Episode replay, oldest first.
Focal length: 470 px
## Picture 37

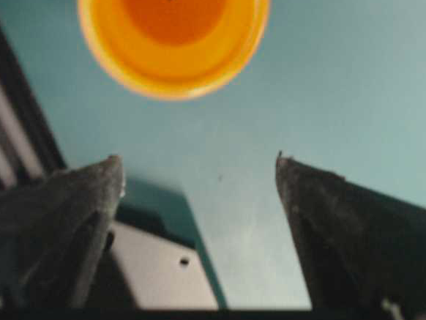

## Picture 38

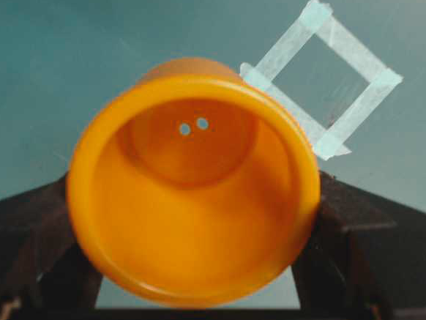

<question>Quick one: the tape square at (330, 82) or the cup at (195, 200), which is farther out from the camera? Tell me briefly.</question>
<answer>The tape square, it's more distant.</answer>
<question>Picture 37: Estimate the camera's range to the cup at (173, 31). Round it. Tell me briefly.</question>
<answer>The depth is 20 cm.</answer>
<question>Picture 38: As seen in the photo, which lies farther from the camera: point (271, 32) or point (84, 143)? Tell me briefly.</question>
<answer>Point (271, 32).</answer>
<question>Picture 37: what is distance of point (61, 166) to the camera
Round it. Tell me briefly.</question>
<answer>It's roughly 23 cm from the lens.</answer>
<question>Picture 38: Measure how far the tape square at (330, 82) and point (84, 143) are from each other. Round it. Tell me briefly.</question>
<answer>Around 18 cm, point to point.</answer>
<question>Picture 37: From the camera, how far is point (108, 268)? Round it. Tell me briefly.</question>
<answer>Approximately 23 cm.</answer>
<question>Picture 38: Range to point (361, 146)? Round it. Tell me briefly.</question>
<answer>I'd say 26 cm.</answer>
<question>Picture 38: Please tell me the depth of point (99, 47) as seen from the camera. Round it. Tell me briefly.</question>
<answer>24 cm or so.</answer>
